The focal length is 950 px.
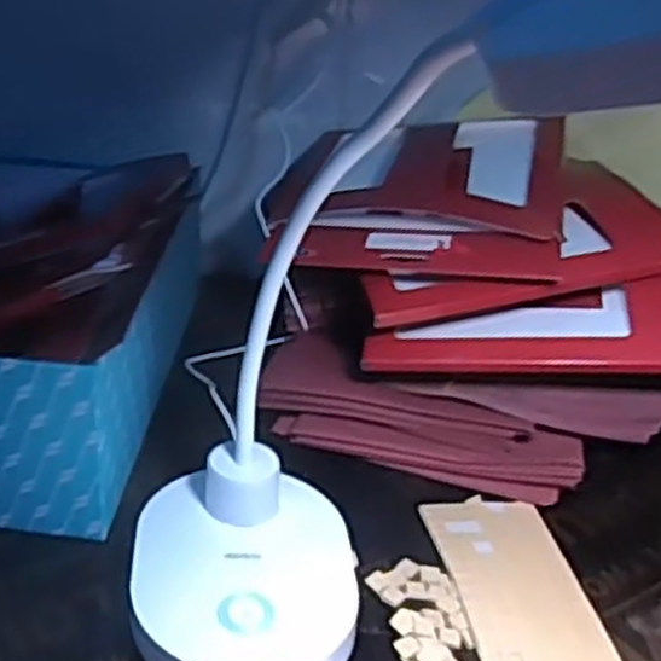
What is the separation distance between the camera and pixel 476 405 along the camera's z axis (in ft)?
2.186

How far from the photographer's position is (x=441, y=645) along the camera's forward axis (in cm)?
51.3

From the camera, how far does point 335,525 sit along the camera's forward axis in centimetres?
55.4

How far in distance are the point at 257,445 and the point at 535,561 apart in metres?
0.172

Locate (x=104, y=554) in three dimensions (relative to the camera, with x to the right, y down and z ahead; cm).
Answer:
(-13.0, 12.9, 54.2)

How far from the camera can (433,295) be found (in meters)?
0.645

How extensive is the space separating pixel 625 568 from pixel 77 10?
0.637 meters

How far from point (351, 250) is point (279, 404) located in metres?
0.122

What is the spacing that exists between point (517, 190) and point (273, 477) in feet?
0.923

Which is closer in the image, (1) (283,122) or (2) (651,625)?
(2) (651,625)

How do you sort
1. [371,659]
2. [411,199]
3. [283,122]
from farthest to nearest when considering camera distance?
[283,122] → [411,199] → [371,659]

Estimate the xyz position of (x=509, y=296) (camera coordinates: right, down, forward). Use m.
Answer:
(0.115, -0.023, 0.641)

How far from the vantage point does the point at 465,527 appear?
1.947 feet

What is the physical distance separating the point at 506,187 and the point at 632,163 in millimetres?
156

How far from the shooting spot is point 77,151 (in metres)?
0.850

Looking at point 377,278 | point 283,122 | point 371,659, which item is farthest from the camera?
point 283,122

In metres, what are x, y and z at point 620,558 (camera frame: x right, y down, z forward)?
(0.168, 0.133, 0.595)

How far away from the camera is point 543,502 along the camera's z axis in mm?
618

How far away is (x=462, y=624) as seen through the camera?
0.526 m

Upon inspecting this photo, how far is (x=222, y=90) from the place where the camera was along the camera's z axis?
0.891 m

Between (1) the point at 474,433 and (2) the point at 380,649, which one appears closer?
(2) the point at 380,649

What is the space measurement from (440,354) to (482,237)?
8.3 cm
